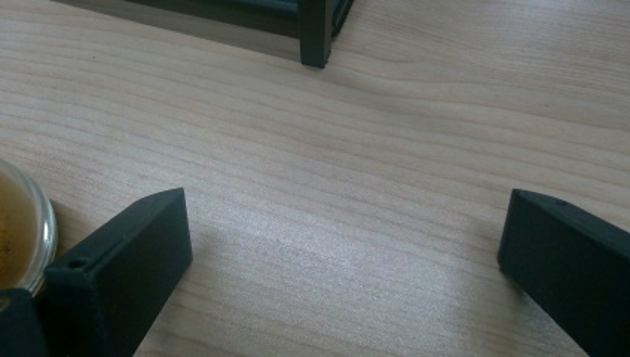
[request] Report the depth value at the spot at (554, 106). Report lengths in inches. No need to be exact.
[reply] 5 in.
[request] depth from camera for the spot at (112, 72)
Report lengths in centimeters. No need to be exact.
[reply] 14 cm.
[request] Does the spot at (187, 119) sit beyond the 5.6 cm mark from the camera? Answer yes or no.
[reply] Yes.
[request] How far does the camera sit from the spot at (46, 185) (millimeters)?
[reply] 116 mm.
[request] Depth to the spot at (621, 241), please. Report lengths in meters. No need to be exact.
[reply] 0.06 m.
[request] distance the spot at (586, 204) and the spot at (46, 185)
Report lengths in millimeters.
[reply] 192 mm.
